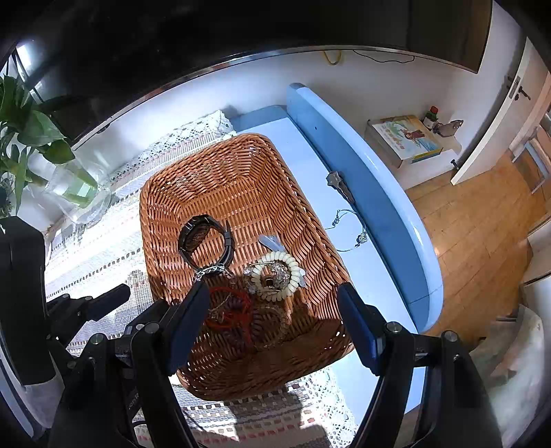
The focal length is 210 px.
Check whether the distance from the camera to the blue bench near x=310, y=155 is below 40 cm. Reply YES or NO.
YES
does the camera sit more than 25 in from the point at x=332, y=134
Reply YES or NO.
NO
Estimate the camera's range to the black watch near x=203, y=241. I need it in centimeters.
26.2 cm or so.
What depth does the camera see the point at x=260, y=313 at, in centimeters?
About 21.5 cm from the camera.
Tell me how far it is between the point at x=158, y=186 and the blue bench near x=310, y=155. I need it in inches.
My estimate is 9.5 in.
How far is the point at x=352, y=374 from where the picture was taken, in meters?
Estimated at 0.196 m.
